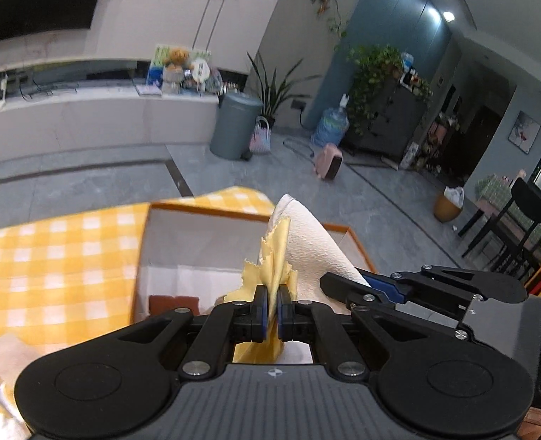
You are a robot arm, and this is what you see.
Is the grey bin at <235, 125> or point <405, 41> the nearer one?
The grey bin at <235, 125>
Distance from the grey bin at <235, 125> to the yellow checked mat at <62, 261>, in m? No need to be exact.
Approx. 1.3 m
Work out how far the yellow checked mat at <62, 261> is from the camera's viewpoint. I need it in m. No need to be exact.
Approx. 0.3 m
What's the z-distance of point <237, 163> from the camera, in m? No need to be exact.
Approx. 1.6 m
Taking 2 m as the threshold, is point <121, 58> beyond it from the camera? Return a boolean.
False
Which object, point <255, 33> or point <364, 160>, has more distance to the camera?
Point <364, 160>
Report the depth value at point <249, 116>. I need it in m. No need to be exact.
Approx. 1.5 m
